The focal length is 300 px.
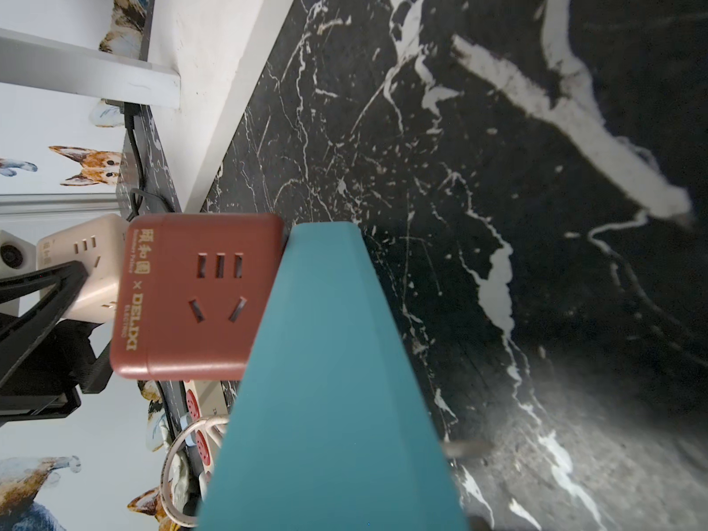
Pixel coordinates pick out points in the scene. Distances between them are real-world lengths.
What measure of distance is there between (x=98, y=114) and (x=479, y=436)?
0.642m

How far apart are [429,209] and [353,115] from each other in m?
0.059

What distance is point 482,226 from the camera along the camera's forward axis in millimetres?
110

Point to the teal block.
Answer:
[330, 391]

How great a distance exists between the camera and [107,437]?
584mm

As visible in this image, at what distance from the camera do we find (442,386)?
0.131m

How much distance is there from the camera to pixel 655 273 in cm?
8.3

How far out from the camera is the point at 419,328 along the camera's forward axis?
0.135 metres

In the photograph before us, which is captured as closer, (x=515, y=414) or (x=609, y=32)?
(x=609, y=32)

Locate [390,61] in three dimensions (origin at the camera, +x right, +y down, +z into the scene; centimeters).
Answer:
(1.4, -7.8, 12.5)

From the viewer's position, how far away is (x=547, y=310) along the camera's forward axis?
0.101 metres

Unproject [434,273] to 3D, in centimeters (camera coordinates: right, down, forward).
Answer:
(3.3, 0.3, 12.6)

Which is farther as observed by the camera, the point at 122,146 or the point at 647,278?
the point at 122,146

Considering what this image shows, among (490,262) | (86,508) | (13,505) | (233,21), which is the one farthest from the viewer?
(86,508)

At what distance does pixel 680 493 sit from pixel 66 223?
89.9 cm

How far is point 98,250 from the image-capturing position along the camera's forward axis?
189 millimetres

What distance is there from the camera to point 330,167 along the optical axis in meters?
0.159

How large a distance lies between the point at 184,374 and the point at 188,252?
0.036 m
